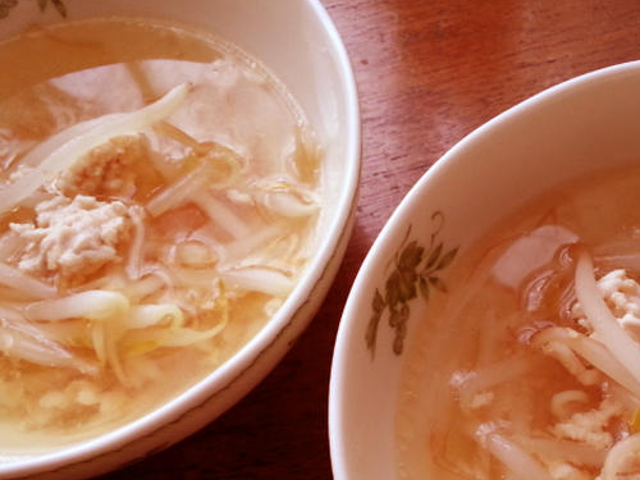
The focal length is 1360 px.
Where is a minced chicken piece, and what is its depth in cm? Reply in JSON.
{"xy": [73, 237], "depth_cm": 32.1}
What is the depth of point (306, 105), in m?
0.34
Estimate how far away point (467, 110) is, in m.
0.35
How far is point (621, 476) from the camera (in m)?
0.29
